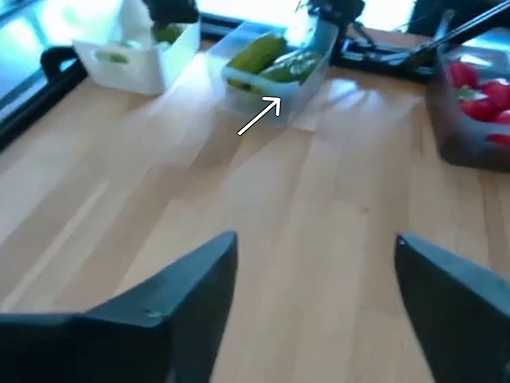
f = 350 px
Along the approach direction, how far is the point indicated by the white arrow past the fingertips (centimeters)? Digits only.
38.4
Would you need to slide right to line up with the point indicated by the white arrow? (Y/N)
N.
